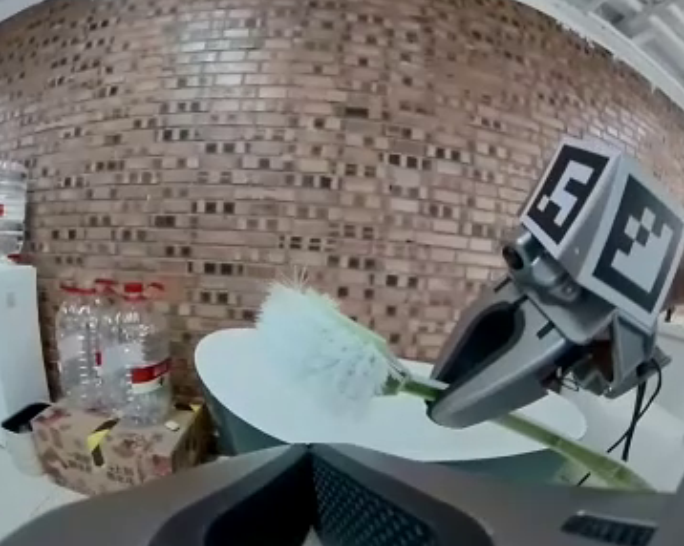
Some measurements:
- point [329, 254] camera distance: 1.160 meters
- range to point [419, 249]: 1.207 meters
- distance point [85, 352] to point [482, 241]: 1.706 meters
